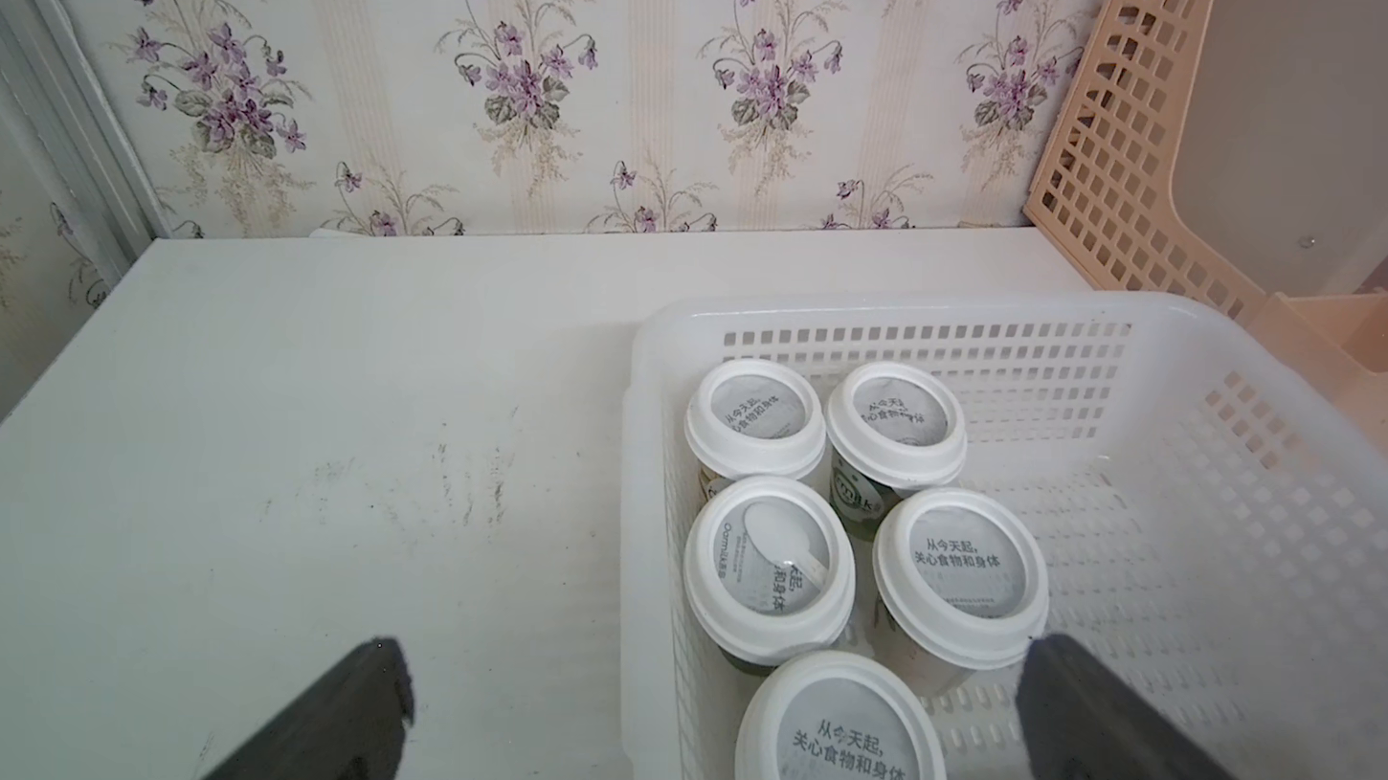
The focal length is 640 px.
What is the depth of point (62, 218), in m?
0.486
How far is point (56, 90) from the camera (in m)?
0.455
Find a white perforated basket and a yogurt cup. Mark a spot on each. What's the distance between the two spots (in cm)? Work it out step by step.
White perforated basket: at (1242, 576), depth ~ 34.4 cm
Yogurt cup: at (840, 768), depth ~ 21.8 cm
Offset across the image ~ 24.0 cm
Depth offset = 34.4 - 21.8 = 12.6 cm
Straight-line distance = sqrt(offset across the image**2 + depth offset**2) = sqrt(24.0**2 + 12.6**2) = 27.1 cm
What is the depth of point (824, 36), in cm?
55.1
